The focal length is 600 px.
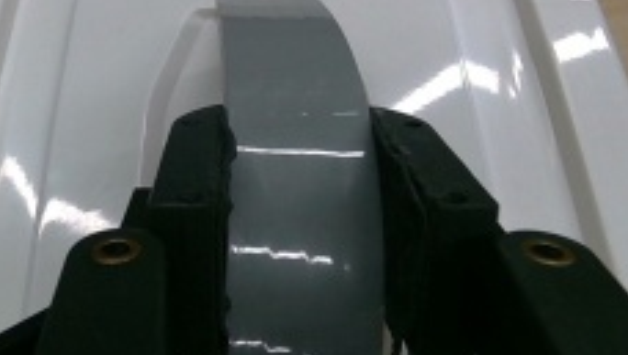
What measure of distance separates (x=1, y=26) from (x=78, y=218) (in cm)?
8.5

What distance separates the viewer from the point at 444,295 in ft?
0.268

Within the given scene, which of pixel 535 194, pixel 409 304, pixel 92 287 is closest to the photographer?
pixel 92 287

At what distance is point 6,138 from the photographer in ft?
0.670

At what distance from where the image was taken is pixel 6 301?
185 millimetres

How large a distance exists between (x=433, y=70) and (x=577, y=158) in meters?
0.058

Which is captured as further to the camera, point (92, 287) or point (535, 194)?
point (535, 194)

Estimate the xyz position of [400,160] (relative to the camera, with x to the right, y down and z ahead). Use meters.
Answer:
(0.013, -0.003, 0.091)

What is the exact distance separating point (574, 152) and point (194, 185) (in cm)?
16.7

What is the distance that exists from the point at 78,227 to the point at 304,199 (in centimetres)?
12.9

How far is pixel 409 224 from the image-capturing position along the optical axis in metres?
0.085

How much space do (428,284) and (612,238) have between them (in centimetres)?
14.0

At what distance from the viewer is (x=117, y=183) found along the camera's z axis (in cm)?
20.3

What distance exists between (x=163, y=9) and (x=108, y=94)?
0.042m

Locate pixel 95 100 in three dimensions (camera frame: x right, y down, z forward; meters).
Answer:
(-0.081, -0.028, 0.213)

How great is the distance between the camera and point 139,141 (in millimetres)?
209

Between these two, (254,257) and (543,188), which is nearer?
(254,257)

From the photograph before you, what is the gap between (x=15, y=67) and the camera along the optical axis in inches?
8.48

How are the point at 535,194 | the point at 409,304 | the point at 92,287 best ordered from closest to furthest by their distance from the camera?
the point at 92,287
the point at 409,304
the point at 535,194

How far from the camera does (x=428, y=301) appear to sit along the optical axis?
0.268 ft

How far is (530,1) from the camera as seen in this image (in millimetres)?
236

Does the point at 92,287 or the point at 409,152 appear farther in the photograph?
the point at 409,152

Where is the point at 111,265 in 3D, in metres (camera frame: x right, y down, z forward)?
(-0.024, 0.010, 0.069)
